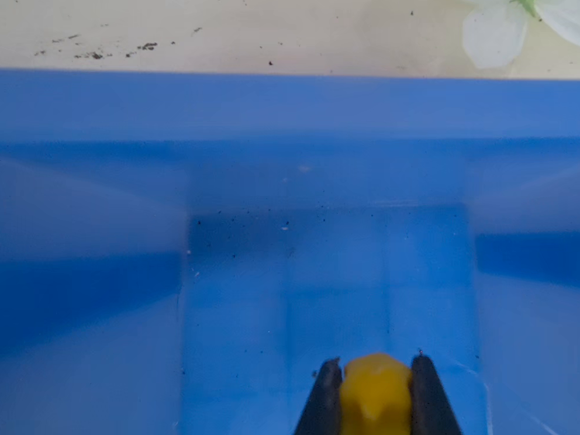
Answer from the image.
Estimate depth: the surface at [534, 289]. roughly 0.122 m
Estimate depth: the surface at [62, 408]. roughly 0.105 m
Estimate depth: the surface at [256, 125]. roughly 0.068 m
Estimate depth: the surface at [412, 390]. roughly 0.080 m
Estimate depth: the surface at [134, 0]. roughly 0.192 m
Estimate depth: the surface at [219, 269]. roughly 0.179 m
